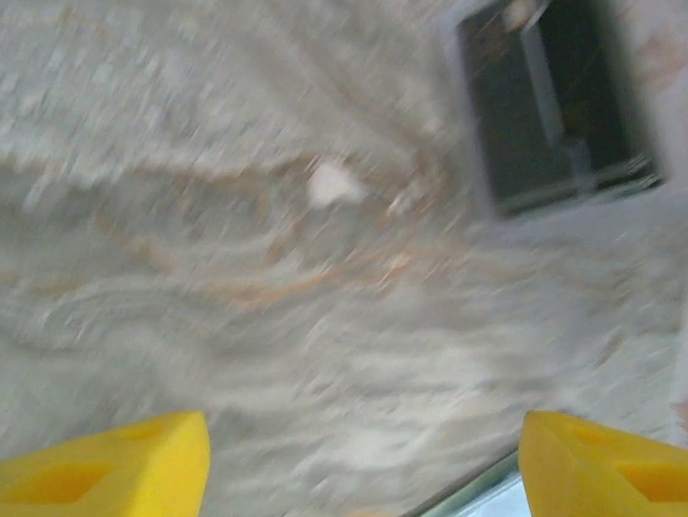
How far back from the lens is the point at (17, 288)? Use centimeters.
about 12.9 centimeters
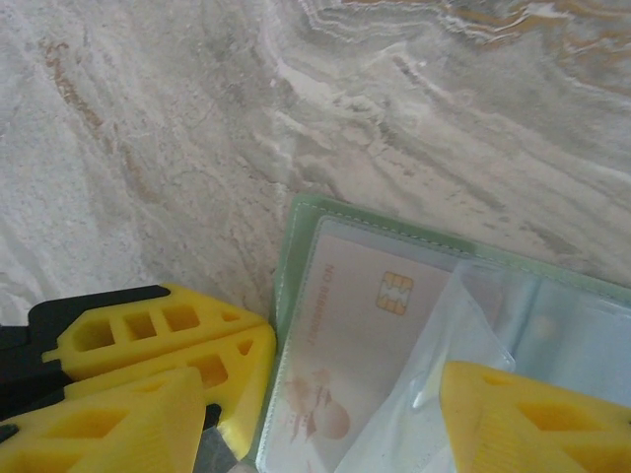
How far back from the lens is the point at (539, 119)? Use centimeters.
about 10.1 centimeters
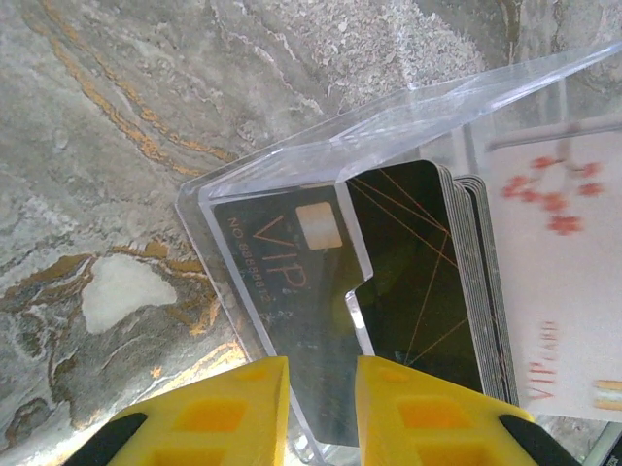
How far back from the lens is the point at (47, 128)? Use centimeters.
about 8.1 centimeters
